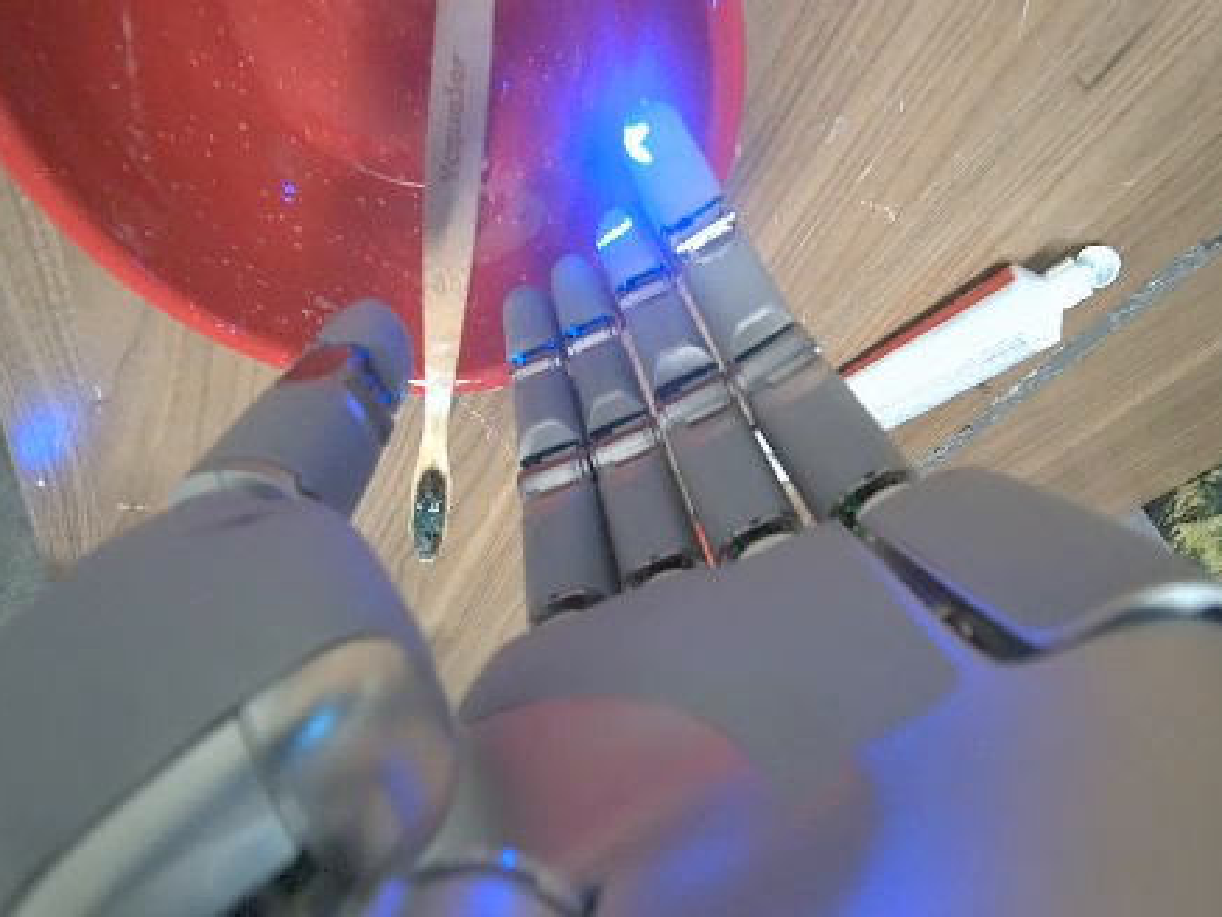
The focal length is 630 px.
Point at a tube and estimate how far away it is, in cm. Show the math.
Position in the image: (980, 331)
Endpoints: (965, 285), (1009, 368)
Size in pixels = √((1009 − 965)² + (368 − 285)²) = 94 px
Physical size ≈ 4.0 cm
Distance from the camera = focal length × physical size ÷ size in pixels = 630 × 4.0 ÷ 94 = 26.8 cm
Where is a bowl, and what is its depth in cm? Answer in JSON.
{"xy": [132, 163], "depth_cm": 16.2}
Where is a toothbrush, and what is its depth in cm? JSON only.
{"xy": [454, 138], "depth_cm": 16.1}
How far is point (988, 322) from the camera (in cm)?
27.1
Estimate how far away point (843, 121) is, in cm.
21.7
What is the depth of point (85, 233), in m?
0.155
